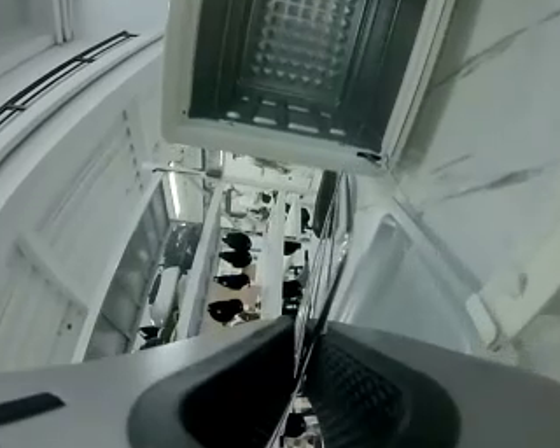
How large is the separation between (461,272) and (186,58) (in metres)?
0.303

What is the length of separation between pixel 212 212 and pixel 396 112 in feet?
4.797

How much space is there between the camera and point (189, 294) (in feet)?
4.185

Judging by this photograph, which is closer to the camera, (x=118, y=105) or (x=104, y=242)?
(x=118, y=105)

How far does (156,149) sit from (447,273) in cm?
448.3

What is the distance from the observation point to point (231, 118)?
0.274 meters

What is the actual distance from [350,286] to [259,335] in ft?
1.070

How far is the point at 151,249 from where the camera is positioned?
1.839 m

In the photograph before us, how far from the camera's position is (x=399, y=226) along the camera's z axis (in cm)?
27.8

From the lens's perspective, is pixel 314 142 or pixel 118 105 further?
pixel 118 105

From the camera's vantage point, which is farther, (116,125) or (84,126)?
(116,125)

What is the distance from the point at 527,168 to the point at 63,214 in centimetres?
301.1

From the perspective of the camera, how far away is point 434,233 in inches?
8.67

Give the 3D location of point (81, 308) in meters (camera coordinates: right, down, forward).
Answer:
(-2.196, 0.974, 2.576)

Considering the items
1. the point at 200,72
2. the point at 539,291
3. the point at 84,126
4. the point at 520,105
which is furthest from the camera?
the point at 84,126

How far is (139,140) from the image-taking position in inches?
130.18

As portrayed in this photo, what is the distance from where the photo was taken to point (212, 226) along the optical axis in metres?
1.580

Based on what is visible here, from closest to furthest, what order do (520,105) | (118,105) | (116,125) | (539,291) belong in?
(539,291), (520,105), (118,105), (116,125)

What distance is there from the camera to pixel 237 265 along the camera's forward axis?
216.1cm

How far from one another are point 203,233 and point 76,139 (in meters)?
1.426

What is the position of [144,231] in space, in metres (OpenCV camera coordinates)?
(-0.873, 0.062, 1.633)

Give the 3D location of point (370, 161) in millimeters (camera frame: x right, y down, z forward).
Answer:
(100, -69, 279)

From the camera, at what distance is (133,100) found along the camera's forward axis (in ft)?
9.332
